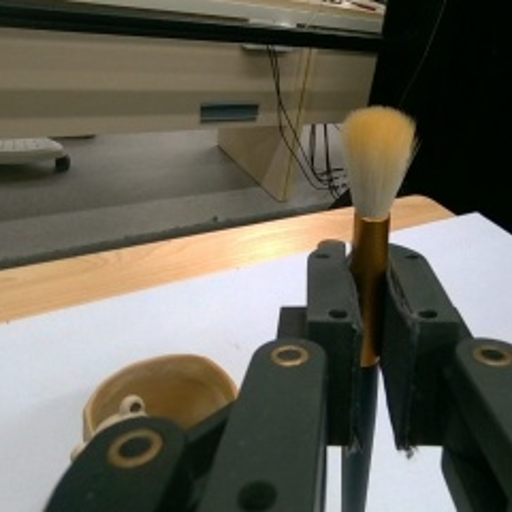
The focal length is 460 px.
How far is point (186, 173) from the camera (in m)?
1.89
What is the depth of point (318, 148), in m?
1.94
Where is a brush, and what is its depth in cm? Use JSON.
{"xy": [374, 180], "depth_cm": 8.8}
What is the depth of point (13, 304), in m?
0.40
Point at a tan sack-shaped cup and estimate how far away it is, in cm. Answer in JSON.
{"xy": [176, 389], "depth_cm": 26.8}
